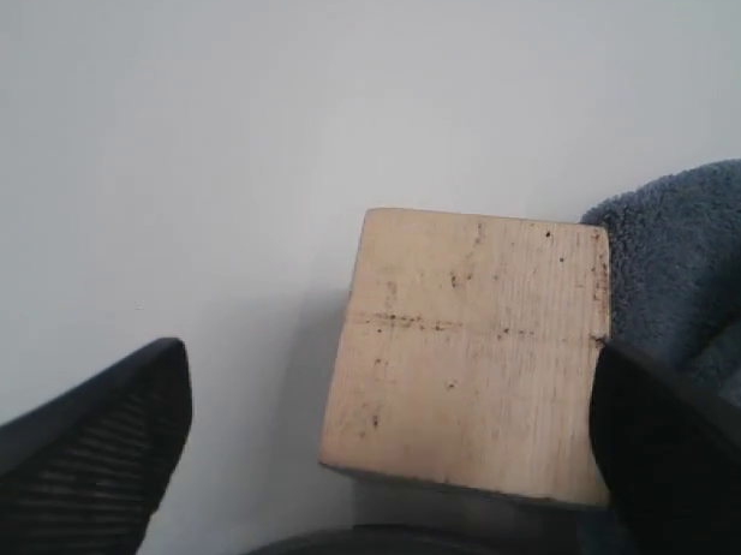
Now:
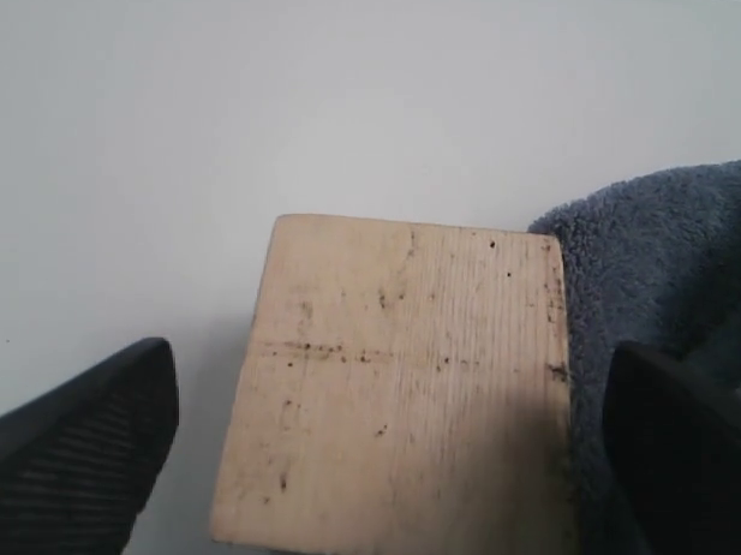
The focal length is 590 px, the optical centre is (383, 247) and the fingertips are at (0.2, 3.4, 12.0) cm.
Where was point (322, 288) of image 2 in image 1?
[404, 270]
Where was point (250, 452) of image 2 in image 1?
[349, 397]
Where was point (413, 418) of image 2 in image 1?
[478, 376]
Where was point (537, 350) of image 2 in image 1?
[583, 323]
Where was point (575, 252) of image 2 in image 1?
[623, 240]
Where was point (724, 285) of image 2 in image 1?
out of view
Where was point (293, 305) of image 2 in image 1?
[381, 284]
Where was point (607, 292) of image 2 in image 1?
[649, 275]
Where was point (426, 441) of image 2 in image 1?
[488, 394]
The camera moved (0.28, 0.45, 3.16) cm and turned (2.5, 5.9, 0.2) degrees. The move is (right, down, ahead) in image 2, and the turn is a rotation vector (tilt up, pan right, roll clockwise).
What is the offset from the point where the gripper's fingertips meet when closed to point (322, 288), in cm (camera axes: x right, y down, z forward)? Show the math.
Match in image 1: (404, 270)
Lens distortion: small
With the camera's turn undone = (404, 270) rotated by (-2.5, -5.9, -0.2) degrees = (343, 296)
Parallax in x = 343 − 322 = 21 px
Pixels from centre = 343 − 383 = -40 px
Depth = (focal length × move right − pixels from centre × move ahead) ÷ parallax = (590 × 0.28 − (-40) × 3.16) ÷ 21 = (165.2 − (-126.4)) ÷ 21 = 291.6 ÷ 21 = 13.9 cm
Right of the camera = (x − centre x) × depth ÷ focal length = (322 − 383) × 13.9 ÷ 590 = -1.4 cm
Down from the camera = (y − centre y) × depth ÷ focal length = (288 − 247) × 13.9 ÷ 590 = 1.0 cm
Offset = (right, down, depth) − fingertips = (-1.4, 1.0, 13.9) − (0.2, 3.4, 12.0) = (-1.6, -2.4, 1.9) cm
Between the fingers? no
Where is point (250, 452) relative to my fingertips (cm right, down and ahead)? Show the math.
Match in image 1: (349, 397)
Lens distortion: small
With the camera's turn undone = (349, 397) rotated by (-2.5, -5.9, -0.2) degrees = (287, 427)
Parallax in x = 287 − 250 = 37 px
Pixels from centre = 287 − 383 = -96 px
Depth = (focal length × move right − pixels from centre × move ahead) ÷ parallax = (590 × 0.28 − (-96) × 3.16) ÷ 37 = (165.2 − (-303.36)) ÷ 37 = 468.56 ÷ 37 = 12.7 cm
Right of the camera = (x − centre x) × depth ÷ focal length = (250 − 383) × 12.7 ÷ 590 = -2.9 cm
Down from the camera = (y − centre y) × depth ÷ focal length = (452 − 247) × 12.7 ÷ 590 = 4.4 cm
Offset = (right, down, depth) − fingertips = (-2.9, 4.4, 12.7) − (0.2, 3.4, 12.0) = (-3.1, 1.0, 0.7) cm
Between the fingers? maybe
